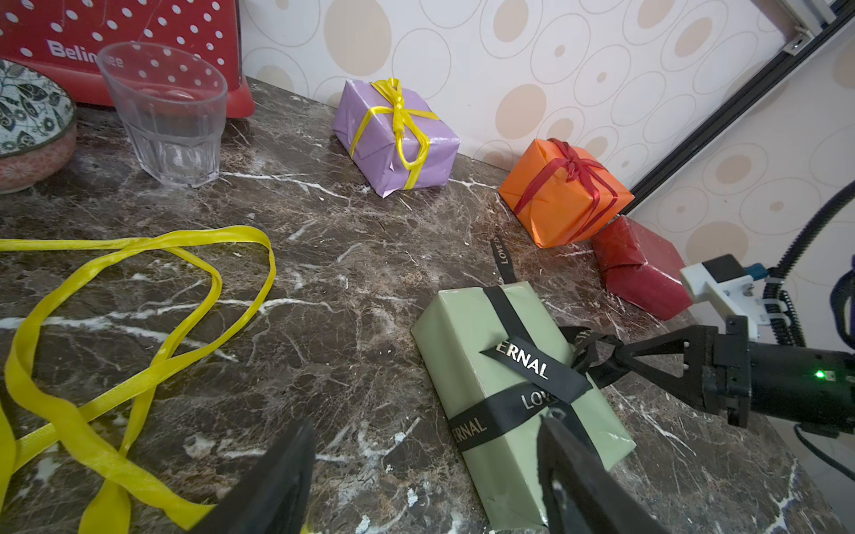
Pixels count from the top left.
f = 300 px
[request] Is it true that the black ribbon seen at [531, 369] is closer to the camera than the loose yellow ribbon seen at [78, 427]?
Options: yes | no
[reply] no
[request] If the black ribbon seen at [531, 369] is handed over to where the loose yellow ribbon seen at [78, 427] sits, which way does it travel in the image, left or right?
Options: left | right
[reply] left
[request] Someone meant to say 'the right one' of the black ribbon seen at [531, 369] and the loose yellow ribbon seen at [78, 427], as the camera sees them, but said 'the left one' by mistake. Which did they intend, the black ribbon seen at [531, 369] or the loose yellow ribbon seen at [78, 427]?
Options: the black ribbon | the loose yellow ribbon
[reply] the black ribbon
